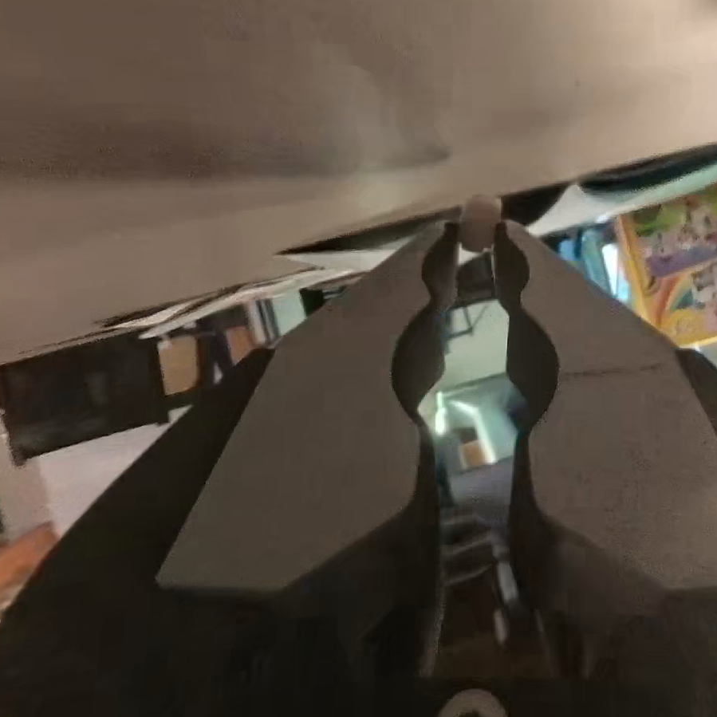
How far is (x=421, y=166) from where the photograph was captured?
5.50 inches

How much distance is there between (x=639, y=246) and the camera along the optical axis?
0.531 metres

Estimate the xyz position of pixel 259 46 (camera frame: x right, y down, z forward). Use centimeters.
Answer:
(-0.9, -2.9, 5.9)

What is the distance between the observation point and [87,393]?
212.3 centimetres

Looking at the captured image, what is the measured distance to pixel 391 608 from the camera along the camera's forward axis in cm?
7.9

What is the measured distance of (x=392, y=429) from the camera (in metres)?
0.084

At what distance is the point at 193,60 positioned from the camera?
6.0 centimetres

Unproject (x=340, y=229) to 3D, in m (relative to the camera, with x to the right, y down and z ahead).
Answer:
(-0.005, -0.048, 0.232)

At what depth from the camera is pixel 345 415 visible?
3.44 inches

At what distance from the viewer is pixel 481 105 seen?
9.6 centimetres

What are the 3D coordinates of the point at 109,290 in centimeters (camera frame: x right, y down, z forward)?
(-8.7, -2.7, 25.2)

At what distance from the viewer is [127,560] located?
0.076m
